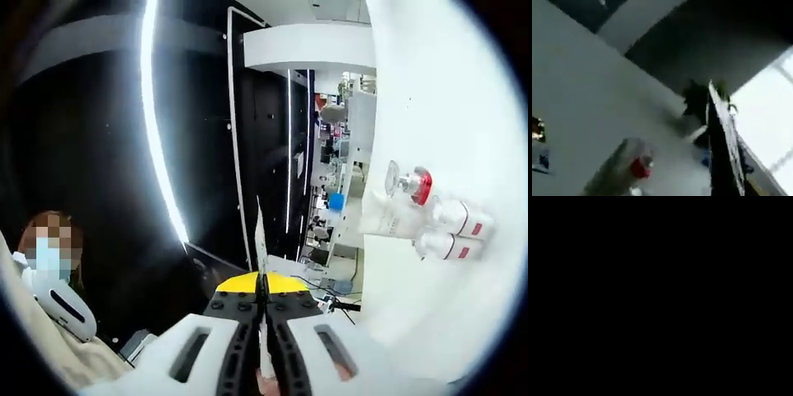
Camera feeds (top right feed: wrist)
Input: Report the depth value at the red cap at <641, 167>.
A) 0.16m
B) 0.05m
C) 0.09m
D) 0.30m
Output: D)
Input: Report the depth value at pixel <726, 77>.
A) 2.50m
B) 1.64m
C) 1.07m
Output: A)
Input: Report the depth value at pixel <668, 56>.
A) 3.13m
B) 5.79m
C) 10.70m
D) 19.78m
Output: A)
